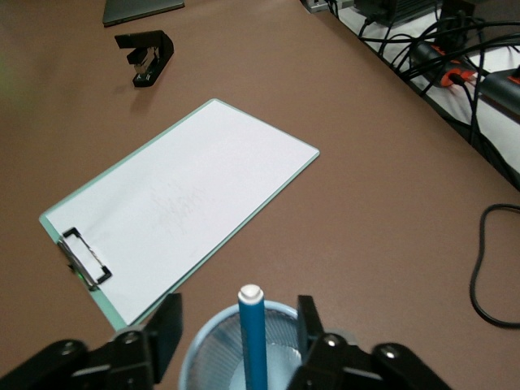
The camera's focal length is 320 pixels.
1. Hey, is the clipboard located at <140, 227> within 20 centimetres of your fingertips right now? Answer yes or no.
No.
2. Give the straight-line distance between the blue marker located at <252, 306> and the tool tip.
Around 1.7 centimetres.
